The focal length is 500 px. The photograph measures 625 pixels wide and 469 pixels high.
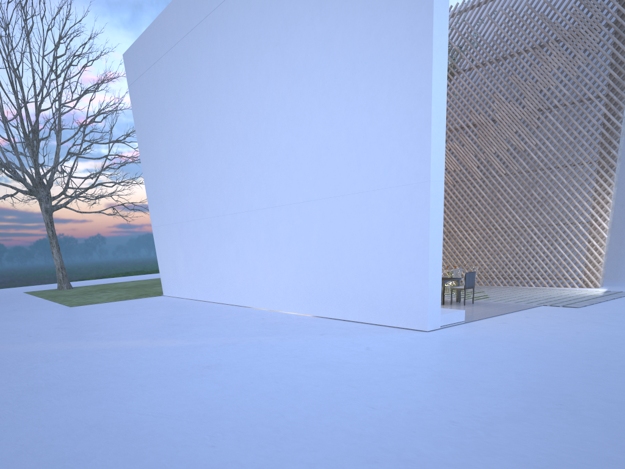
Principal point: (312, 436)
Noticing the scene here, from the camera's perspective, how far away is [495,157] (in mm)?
7913

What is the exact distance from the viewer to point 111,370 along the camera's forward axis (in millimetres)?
4469

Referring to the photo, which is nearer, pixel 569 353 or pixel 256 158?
pixel 569 353

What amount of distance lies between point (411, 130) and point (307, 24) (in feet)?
6.45

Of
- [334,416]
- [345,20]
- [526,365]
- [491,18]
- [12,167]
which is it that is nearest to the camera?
[334,416]

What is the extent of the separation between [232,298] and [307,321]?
259 cm

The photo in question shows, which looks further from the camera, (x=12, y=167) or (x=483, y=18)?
(x=12, y=167)

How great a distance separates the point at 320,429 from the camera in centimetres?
276

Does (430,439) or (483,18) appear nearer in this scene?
(430,439)

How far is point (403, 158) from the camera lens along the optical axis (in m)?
4.81

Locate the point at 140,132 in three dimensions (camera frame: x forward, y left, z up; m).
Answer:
(9.68, 3.32, 5.85)

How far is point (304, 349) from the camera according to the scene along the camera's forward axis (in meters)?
4.74

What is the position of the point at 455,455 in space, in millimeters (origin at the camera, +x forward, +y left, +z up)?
(2325, -660, -89)

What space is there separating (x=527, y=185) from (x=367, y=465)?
290 inches

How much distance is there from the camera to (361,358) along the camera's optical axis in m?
4.25

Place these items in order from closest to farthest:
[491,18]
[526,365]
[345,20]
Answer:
[526,365] < [345,20] < [491,18]

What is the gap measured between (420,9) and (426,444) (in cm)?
408

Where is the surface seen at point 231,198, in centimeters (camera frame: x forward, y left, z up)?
(757, 122, 359)

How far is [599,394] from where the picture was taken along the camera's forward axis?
3.00 metres

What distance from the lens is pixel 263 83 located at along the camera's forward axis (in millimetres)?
6215

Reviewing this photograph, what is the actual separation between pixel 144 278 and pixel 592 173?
15.1 m

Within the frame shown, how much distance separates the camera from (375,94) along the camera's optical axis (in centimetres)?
488

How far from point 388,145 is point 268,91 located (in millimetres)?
2281
